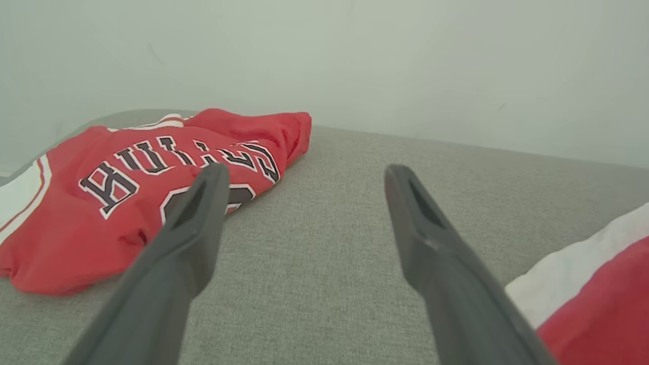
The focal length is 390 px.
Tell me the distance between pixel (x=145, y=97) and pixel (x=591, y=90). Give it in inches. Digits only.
28.7

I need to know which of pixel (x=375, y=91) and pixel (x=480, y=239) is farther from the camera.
pixel (x=375, y=91)

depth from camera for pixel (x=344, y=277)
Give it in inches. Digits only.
10.5

